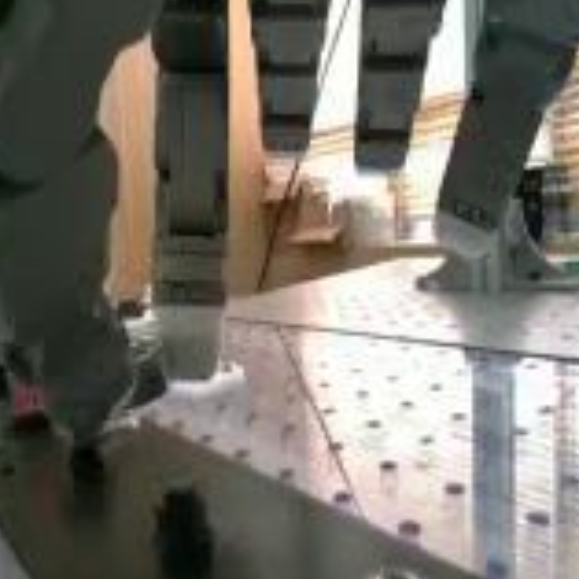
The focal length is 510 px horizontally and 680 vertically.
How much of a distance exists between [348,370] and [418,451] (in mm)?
102

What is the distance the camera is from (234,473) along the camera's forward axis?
16.4 centimetres

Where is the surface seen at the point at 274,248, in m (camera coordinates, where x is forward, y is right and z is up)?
(3.474, -0.106, 0.206)

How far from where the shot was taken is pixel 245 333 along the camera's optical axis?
40.1 cm

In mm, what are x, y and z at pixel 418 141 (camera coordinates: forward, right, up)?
(2854, 705, 609)

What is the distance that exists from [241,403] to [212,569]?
0.425ft

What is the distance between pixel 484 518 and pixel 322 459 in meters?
0.06

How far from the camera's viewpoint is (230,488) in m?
0.16

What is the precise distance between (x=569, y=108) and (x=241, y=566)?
270.2 cm

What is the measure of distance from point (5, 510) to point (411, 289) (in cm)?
43.0

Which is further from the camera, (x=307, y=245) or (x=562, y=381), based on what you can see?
(x=307, y=245)

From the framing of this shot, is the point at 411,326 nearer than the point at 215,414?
No

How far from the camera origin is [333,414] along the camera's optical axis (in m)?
0.23

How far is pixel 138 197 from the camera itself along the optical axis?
9.048 ft

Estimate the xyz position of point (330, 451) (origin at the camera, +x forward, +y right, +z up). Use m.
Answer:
(0.191, 0.015, -0.046)

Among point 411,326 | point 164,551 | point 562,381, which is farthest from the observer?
point 411,326

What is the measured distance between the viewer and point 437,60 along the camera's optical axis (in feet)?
9.13

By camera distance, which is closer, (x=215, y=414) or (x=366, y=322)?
(x=215, y=414)

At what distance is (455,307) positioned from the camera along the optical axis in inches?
16.21

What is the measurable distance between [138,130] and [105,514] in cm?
283.0

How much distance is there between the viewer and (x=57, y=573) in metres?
0.12

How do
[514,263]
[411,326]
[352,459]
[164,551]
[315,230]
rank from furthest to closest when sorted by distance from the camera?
[315,230] > [514,263] > [411,326] > [352,459] > [164,551]

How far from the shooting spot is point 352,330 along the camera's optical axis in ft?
1.23
